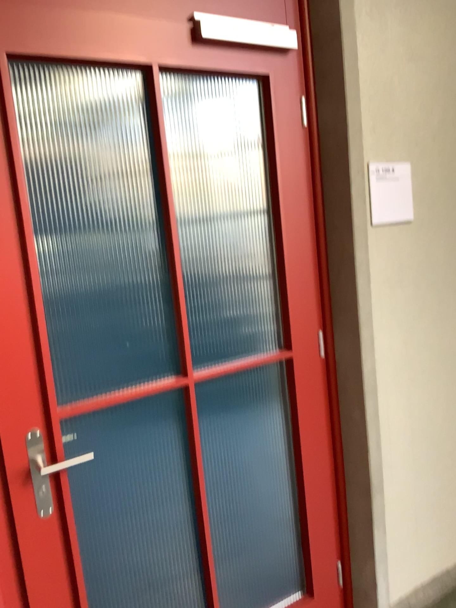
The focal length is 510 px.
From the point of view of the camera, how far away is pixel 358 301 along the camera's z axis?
5.70 ft

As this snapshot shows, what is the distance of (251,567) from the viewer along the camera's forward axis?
1700 mm

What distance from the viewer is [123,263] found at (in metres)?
1.42

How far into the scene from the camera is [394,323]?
1.88 m

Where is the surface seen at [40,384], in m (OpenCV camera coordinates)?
(-0.47, 0.21, 1.28)

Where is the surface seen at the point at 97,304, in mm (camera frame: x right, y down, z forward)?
(-358, 5, 1388)

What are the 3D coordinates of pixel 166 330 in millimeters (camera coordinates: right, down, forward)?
(-182, 81, 1485)

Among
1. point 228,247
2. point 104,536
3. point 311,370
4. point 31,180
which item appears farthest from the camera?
point 311,370

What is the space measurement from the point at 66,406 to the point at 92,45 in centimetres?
93

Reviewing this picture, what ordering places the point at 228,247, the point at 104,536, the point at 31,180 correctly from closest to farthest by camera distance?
the point at 31,180, the point at 104,536, the point at 228,247

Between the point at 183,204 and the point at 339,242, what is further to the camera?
the point at 339,242

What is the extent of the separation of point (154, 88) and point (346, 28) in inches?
26.6

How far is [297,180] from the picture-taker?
1.69 m

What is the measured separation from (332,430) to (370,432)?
5.7 inches

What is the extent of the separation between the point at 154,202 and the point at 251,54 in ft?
1.84

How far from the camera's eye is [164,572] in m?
1.52

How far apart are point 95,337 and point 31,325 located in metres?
0.18

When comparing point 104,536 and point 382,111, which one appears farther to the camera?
point 382,111

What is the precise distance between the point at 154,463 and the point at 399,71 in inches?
61.5

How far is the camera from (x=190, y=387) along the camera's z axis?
1497 millimetres

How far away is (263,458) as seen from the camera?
1709 millimetres

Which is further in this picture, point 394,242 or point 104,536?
point 394,242

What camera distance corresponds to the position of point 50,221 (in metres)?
1.30
